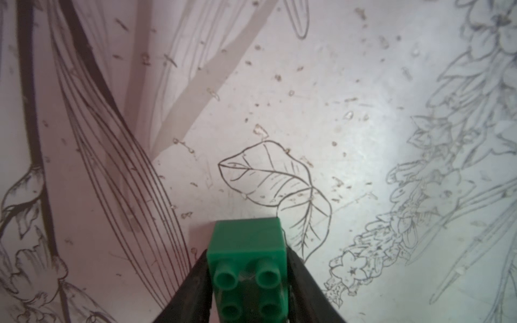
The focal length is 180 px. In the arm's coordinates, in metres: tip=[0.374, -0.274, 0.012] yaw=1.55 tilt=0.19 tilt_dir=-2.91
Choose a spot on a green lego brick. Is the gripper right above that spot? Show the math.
Green lego brick: pixel (246, 253)
Where the gripper would land: (250, 260)
Gap right in the picture ~ -0.001 m
Gap up in the picture ~ 0.019 m
Picture right, in the arm's axes = (cos(yaw), sin(yaw)) = (cos(1.55), sin(1.55)) = (0.021, 1.000)
Picture up, in the arm's axes = (-sin(yaw), cos(yaw)) = (-1.000, 0.021)
Move = gap right * picture right + gap up * picture up = -0.001 * (0.021, 1.000) + 0.019 * (-1.000, 0.021) = (-0.019, -0.001) m
Goal = tip + move = (0.374, -0.274) + (-0.019, -0.001) = (0.355, -0.275) m
Distance to move = sqrt((-0.019)**2 + (-0.001)**2) = 0.019 m
Lined up (within 0.02 m)? 0.019 < 0.02, so yes
